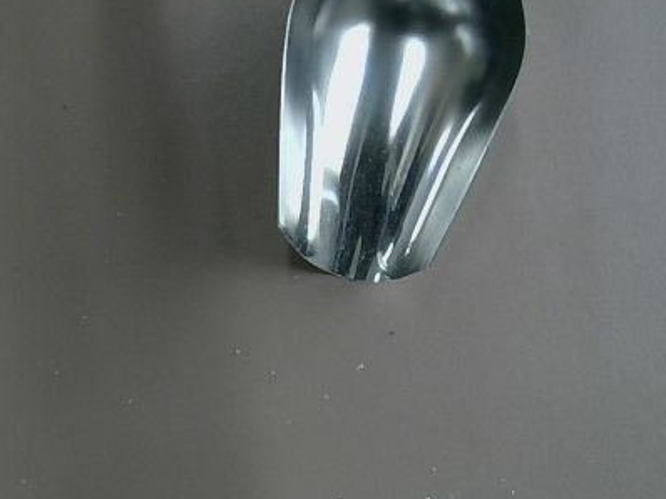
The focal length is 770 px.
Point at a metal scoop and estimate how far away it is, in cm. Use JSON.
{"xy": [405, 41], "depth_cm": 32.7}
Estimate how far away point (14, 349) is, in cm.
35.5
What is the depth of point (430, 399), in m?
0.350
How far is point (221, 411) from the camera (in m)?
0.352
